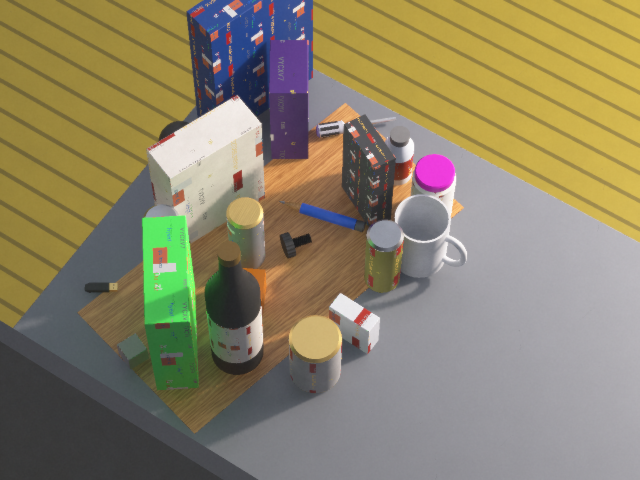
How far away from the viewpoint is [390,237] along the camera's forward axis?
7.829 feet

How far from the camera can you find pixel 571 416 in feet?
7.871

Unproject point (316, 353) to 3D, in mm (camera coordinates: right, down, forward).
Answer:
(-5, 157, 2324)

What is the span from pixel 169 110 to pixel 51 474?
1367mm

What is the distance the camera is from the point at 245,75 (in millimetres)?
2529

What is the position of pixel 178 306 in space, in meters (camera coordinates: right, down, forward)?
(-0.189, 0.089, 2.243)

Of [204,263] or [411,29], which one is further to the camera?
[411,29]

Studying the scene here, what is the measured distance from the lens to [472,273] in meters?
2.512

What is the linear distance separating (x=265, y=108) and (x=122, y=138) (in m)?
0.787

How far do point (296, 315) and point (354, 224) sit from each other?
17.0 cm

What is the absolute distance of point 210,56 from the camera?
2.429 meters

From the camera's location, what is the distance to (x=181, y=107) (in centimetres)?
340.8

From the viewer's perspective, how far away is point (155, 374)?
2.367 m

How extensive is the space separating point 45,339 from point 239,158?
1.275ft

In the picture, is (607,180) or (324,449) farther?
(607,180)

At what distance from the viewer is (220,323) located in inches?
90.18

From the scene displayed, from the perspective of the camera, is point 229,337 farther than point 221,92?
No
